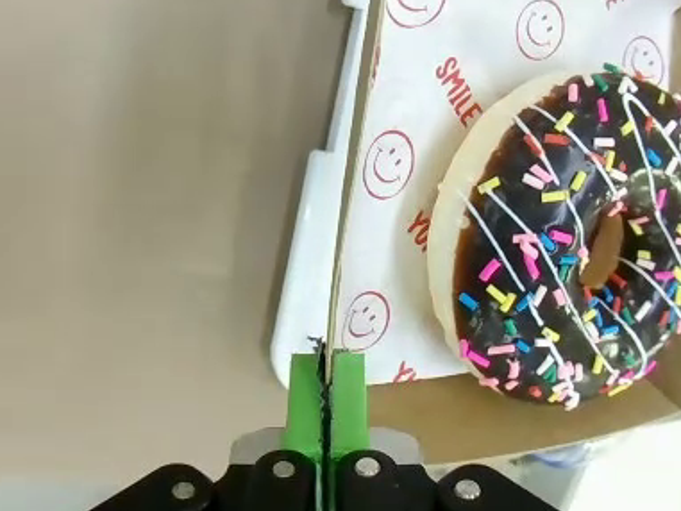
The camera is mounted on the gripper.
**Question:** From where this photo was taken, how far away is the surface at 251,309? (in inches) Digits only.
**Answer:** 18.1

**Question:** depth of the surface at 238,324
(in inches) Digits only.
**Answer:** 18.0

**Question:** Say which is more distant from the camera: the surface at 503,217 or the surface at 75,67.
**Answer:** surface at 75,67

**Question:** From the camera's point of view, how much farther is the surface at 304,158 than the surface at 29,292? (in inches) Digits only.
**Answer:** 2.3

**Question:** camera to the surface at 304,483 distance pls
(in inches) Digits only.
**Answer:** 4.0

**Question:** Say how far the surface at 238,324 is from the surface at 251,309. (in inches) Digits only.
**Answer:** 0.5

